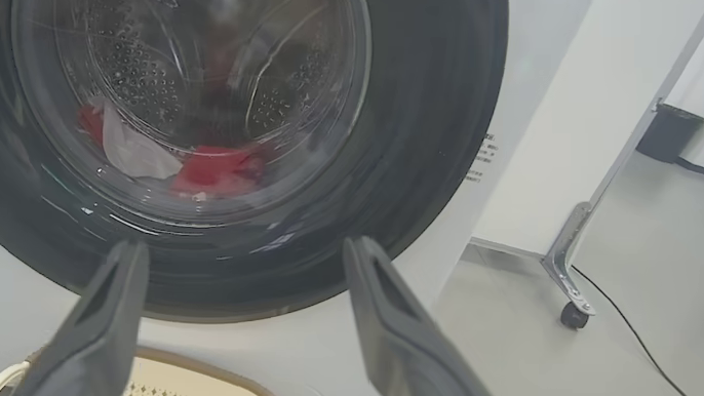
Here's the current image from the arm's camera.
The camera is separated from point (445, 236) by 496 mm.
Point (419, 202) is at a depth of 419 mm.
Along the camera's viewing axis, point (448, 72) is 392 mm out.
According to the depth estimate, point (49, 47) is 396 mm from the camera.
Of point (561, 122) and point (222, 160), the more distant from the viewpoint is point (561, 122).
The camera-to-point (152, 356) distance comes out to 500 mm.
